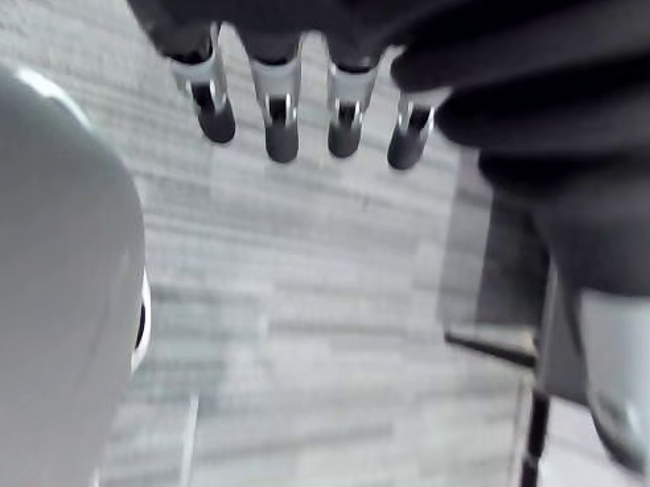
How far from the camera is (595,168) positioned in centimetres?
6.7

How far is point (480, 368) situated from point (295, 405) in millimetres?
542

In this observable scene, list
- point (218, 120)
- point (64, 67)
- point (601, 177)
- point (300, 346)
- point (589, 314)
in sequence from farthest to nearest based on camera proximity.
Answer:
point (300, 346), point (64, 67), point (218, 120), point (589, 314), point (601, 177)

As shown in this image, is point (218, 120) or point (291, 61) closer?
point (291, 61)

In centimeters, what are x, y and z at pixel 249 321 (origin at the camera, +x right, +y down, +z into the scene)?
(-13.0, 13.5, 69.7)

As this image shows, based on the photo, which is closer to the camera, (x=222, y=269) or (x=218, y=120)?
(x=218, y=120)

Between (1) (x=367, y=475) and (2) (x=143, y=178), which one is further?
(1) (x=367, y=475)

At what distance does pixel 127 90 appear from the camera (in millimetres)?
612

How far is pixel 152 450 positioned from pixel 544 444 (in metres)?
1.114

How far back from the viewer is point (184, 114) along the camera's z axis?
651 mm

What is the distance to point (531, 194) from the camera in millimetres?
78

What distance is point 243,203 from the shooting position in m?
0.696

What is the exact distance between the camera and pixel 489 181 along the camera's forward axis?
8.7cm

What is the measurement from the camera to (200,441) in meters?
0.649

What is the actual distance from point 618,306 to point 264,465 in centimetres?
74.3

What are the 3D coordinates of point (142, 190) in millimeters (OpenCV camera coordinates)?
(-271, -78, 618)

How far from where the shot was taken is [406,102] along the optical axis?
0.449 feet

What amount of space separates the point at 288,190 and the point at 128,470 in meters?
0.497

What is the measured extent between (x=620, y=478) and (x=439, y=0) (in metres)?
1.365

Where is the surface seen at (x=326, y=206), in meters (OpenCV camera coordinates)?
(0.004, -0.072, 0.785)

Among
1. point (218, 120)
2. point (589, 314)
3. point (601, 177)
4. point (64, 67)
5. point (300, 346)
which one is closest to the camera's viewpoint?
point (601, 177)

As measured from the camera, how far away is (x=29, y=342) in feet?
0.406

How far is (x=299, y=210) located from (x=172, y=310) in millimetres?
276
